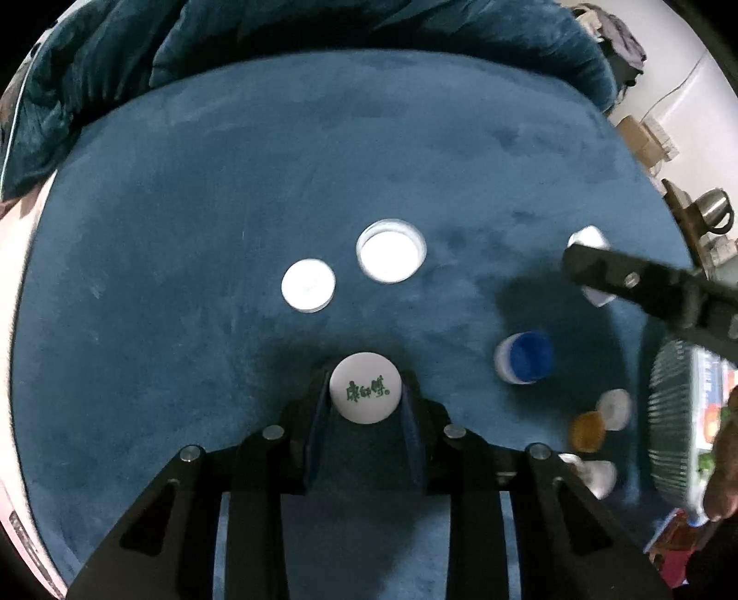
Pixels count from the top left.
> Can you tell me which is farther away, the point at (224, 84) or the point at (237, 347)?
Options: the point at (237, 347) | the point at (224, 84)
the point at (224, 84)
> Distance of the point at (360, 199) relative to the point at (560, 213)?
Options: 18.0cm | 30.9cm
18.0cm
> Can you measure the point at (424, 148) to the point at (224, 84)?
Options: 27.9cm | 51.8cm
27.9cm
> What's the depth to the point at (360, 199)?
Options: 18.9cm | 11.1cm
18.9cm
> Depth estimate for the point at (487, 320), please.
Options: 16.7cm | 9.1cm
16.7cm
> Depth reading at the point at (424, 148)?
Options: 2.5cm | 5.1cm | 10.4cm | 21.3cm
21.3cm
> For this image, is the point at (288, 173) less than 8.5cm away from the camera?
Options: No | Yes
No
